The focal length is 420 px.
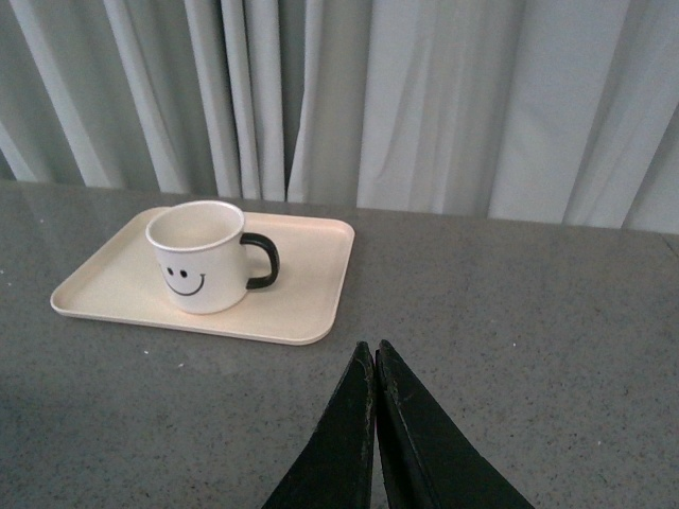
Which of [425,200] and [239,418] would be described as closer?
[239,418]

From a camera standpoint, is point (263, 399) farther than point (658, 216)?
No

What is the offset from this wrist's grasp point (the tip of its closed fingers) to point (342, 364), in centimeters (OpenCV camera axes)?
(-0.6, 7.3, 28.5)

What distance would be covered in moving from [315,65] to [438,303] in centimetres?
31.9

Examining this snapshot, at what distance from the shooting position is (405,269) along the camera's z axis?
0.51m

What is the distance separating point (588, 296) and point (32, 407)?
0.55m

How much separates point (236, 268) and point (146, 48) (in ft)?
1.11

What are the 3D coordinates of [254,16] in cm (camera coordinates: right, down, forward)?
(-10.1, -28.6, 49.2)

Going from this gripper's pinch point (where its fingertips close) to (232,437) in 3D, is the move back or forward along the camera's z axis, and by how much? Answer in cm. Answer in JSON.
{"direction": "forward", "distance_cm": 22.4}

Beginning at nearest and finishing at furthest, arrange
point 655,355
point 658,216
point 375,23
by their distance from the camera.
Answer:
point 655,355 < point 375,23 < point 658,216

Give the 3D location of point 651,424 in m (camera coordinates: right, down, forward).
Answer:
(0.249, 0.132, 0.334)

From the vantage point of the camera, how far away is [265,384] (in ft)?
1.20

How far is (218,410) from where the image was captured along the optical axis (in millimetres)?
344

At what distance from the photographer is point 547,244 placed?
55.4 cm

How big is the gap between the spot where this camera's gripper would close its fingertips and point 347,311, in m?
0.34

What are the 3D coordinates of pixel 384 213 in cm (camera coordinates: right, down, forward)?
(6.6, -6.8, 62.3)

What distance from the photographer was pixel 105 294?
0.47 meters

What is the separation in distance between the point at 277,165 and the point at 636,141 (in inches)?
17.94

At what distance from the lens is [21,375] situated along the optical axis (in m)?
0.37

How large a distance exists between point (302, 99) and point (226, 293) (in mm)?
287

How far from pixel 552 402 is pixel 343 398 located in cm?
34.0

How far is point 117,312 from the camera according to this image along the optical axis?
1.442ft

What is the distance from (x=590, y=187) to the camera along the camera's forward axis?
545 mm

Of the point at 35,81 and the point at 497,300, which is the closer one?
the point at 497,300

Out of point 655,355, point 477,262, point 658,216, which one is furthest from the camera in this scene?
point 658,216

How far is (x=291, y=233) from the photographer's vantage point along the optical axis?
0.57 meters

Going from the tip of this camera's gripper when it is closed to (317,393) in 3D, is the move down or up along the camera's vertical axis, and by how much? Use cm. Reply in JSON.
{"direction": "down", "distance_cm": 9.2}
